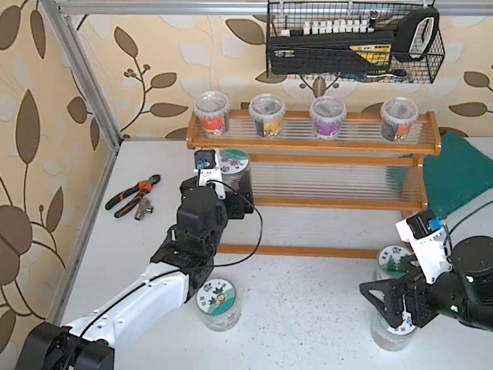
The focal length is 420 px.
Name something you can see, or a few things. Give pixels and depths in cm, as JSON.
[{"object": "black yellow tool in basket", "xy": [367, 47], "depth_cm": 82.6}, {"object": "orange black pliers", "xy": [137, 195], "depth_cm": 109.8}, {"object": "green plastic tool case", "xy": [454, 178], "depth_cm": 76.8}]
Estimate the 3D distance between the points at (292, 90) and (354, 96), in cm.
16.8
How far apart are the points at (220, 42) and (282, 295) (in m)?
0.612
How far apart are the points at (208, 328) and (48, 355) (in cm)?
44.6
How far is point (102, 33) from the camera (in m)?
1.009
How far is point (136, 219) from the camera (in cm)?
105.4
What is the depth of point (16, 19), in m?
0.850
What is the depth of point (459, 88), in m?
1.124
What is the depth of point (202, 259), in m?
0.652
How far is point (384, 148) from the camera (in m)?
0.823
